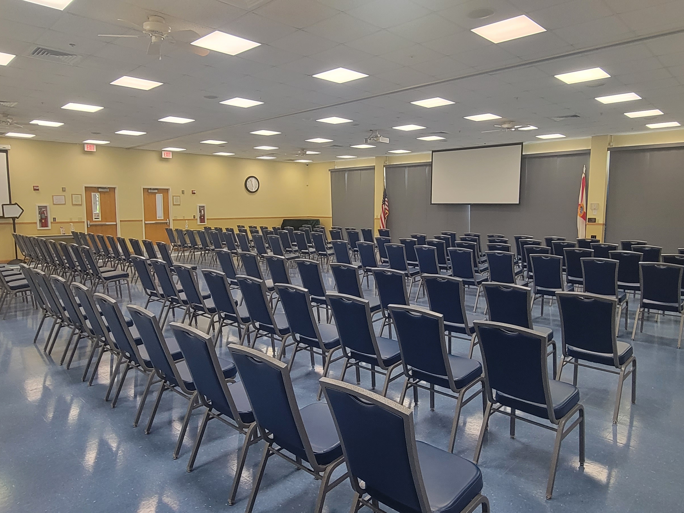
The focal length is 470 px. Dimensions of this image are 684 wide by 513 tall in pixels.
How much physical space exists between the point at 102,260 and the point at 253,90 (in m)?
6.43

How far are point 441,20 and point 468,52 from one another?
3.57ft

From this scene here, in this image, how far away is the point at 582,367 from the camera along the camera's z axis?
15.3 ft

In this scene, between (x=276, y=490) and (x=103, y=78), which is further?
(x=103, y=78)

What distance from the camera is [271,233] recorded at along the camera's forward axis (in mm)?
12559

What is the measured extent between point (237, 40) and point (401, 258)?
3976 mm

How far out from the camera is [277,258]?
5661 mm

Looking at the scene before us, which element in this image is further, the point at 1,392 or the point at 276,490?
the point at 1,392

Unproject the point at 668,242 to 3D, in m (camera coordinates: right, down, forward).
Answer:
(8.21, -0.34, 11.71)

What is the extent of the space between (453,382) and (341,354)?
100 inches

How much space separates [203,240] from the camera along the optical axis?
12.4 meters

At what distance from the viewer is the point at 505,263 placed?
20.5ft

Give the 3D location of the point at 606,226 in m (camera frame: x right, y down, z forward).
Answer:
(7.20, -0.82, 12.67)

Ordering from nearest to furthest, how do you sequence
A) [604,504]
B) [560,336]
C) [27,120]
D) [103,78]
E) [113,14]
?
[604,504]
[113,14]
[560,336]
[103,78]
[27,120]

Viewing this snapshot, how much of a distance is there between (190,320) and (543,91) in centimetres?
636

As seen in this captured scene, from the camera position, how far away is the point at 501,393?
2.84 meters

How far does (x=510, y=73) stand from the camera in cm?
647

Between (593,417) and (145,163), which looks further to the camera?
(145,163)

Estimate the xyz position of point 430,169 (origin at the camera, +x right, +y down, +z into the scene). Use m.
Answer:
(3.14, -3.07, 16.43)

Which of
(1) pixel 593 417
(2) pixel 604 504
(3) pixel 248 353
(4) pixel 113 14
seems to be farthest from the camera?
(4) pixel 113 14

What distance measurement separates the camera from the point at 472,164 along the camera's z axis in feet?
48.9

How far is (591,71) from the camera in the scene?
637cm

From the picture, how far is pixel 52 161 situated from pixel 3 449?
12.9 metres
